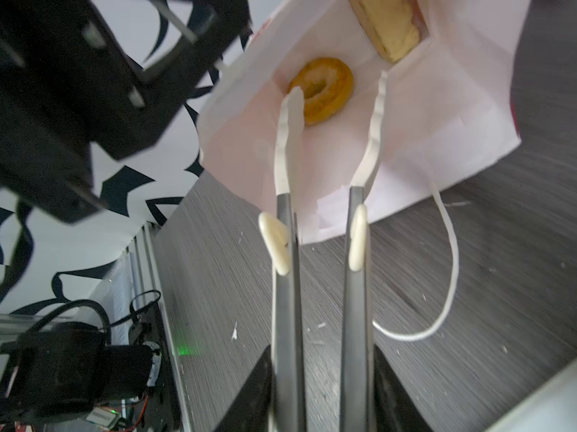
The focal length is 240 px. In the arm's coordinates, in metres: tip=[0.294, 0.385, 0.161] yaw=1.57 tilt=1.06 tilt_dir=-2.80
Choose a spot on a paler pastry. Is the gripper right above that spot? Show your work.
Paler pastry: pixel (389, 30)
Spot straight below the gripper: (319, 357)
Error right in the picture: about 0.049 m
Error up in the picture: about 0.307 m
Picture right, in the arm's axes = (cos(yaw), sin(yaw)) = (cos(1.57), sin(1.57)) = (0.001, 1.000)
Picture up, in the arm's axes = (-sin(yaw), cos(yaw)) = (-1.000, 0.001)
Move = error right * picture right + error up * picture up = 0.049 * (0.001, 1.000) + 0.307 * (-1.000, 0.001) = (-0.307, 0.049) m
New position = tip + move = (0.294, 0.385) + (-0.307, 0.049) = (-0.013, 0.434) m
Length of the move = sqrt((-0.307)^2 + 0.049^2) = 0.311 m
Lined up (within 0.02 m)? 0.311 >= 0.02, so no
